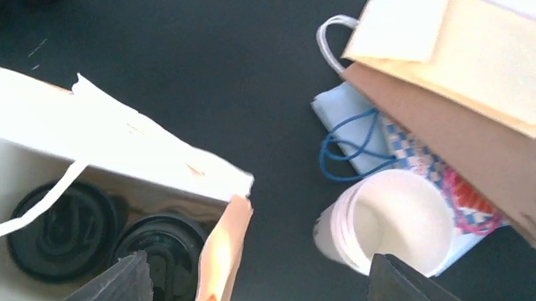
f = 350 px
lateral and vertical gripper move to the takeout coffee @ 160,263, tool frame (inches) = left by 3 / down by 5
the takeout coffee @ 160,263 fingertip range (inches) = 8
